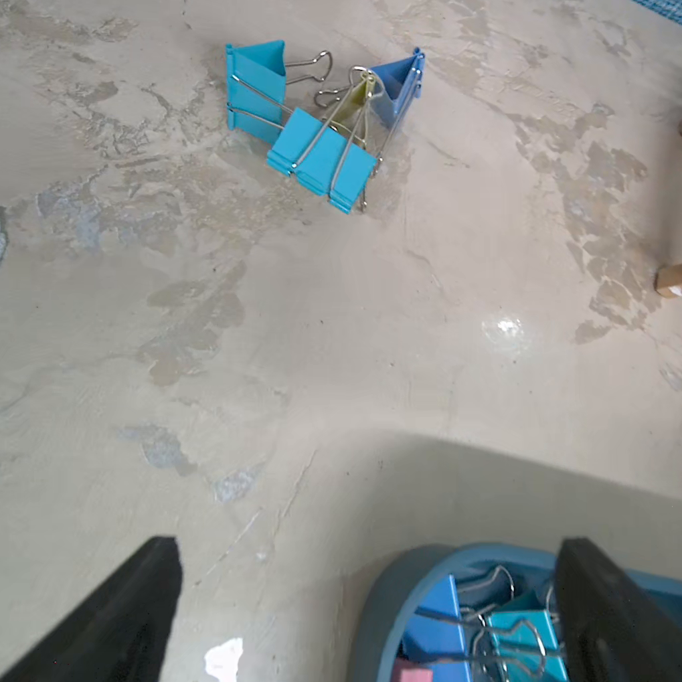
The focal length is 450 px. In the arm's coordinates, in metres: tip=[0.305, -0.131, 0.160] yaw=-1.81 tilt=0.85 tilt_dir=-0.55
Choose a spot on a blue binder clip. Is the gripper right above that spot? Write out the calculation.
Blue binder clip: at (258, 79)
Where the gripper would land: (281, 506)
Error right in the picture ~ -0.030 m
Error up in the picture ~ 0.195 m
Picture right, in the arm's axes = (cos(yaw), sin(yaw)) = (cos(-1.81), sin(-1.81)) = (-0.237, -0.972)
Picture up, in the arm's axes = (-sin(yaw), cos(yaw)) = (0.972, -0.237)
Move = error right * picture right + error up * picture up = -0.030 * (-0.237, -0.972) + 0.195 * (0.972, -0.237) = (0.197, -0.017) m
Target = tip + move = (0.305, -0.131) + (0.197, -0.017) = (0.502, -0.148) m
Distance to move = sqrt(0.197**2 + (-0.017)**2) = 0.198 m
Lined up (within 0.02 m)? 0.198 >= 0.02, so no
